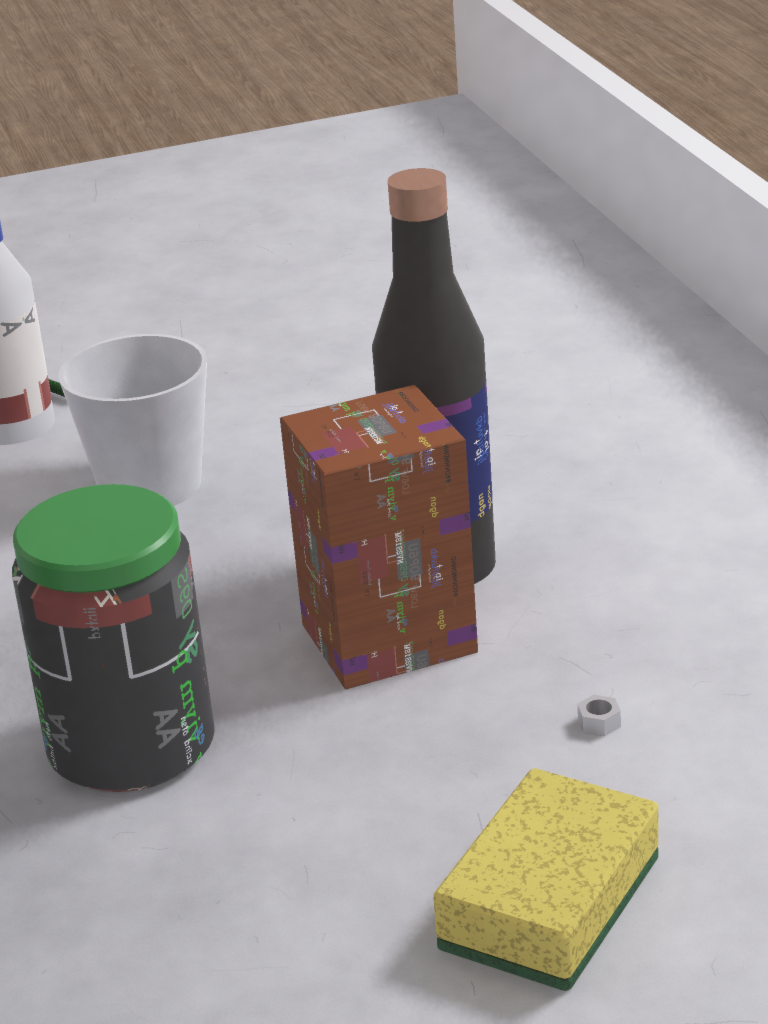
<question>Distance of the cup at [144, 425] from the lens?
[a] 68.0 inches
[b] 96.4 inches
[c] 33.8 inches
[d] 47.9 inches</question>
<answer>[d] 47.9 inches</answer>
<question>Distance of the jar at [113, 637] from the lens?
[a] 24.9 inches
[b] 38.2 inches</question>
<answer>[b] 38.2 inches</answer>
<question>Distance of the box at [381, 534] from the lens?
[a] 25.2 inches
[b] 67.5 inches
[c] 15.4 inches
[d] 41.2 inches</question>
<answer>[d] 41.2 inches</answer>
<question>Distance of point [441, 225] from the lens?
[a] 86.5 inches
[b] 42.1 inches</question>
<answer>[b] 42.1 inches</answer>
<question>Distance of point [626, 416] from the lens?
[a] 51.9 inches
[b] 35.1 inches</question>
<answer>[a] 51.9 inches</answer>
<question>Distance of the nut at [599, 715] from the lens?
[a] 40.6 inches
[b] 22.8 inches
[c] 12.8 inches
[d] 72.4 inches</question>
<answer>[a] 40.6 inches</answer>
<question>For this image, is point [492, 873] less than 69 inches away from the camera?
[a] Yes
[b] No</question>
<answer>[a] Yes</answer>
